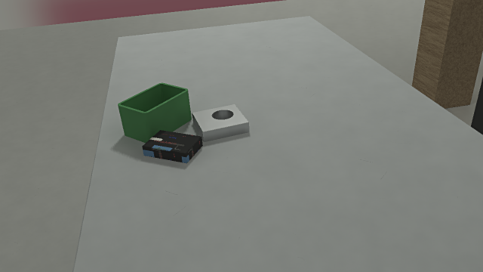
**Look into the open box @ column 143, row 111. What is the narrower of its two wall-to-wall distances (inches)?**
2.2 inches

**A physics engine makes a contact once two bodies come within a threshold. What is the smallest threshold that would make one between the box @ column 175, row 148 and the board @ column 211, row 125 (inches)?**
0.4 inches

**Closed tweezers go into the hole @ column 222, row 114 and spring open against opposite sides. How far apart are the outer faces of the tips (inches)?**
1.4 inches

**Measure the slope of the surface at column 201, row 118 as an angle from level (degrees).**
0 deg

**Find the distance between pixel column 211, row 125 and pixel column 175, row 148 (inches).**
2.9 inches

